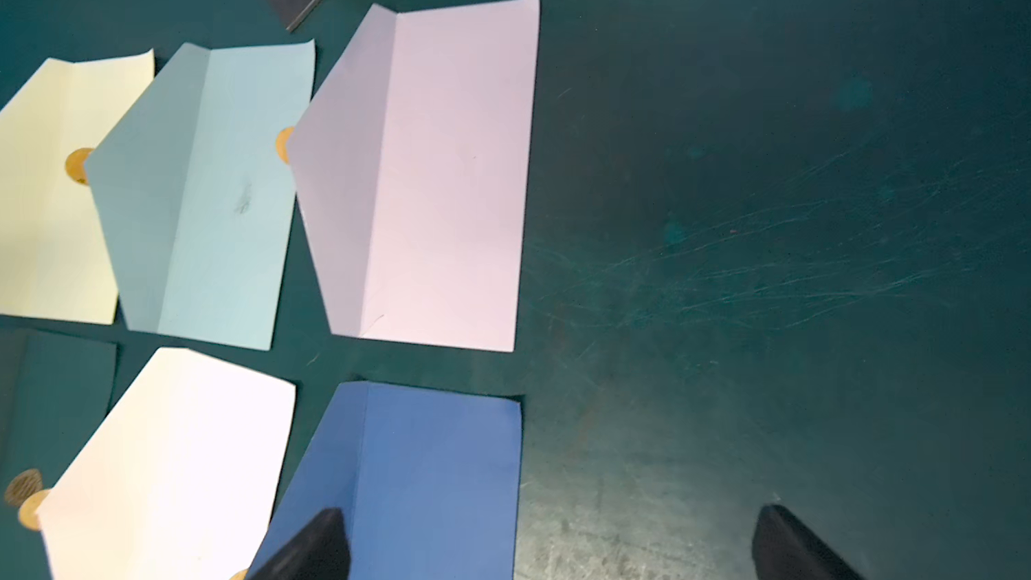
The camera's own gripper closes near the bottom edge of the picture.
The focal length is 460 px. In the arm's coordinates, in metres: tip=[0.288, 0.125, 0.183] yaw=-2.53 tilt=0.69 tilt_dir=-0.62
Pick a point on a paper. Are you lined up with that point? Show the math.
Paper: at (407, 149)
Spot straight below the gripper: (627, 431)
Gap right in the picture ≈ -0.147 m
Gap up in the picture ≈ 0.172 m
Picture right, in the arm's axes = (cos(yaw), sin(yaw)) = (cos(-2.53), sin(-2.53)) = (-0.819, -0.574)
Picture up, in the arm's axes = (-sin(yaw), cos(yaw)) = (0.574, -0.819)
Move = gap right * picture right + gap up * picture up = -0.147 * (-0.819, -0.574) + 0.172 * (0.574, -0.819) = (0.219, -0.056) m
Target = tip + move = (0.288, 0.125) + (0.219, -0.056) = (0.507, 0.069) m
Length of the move = sqrt(0.219^2 + (-0.056)^2) = 0.226 m
Lined up (within 0.02 m)? 0.226 >= 0.02, so no
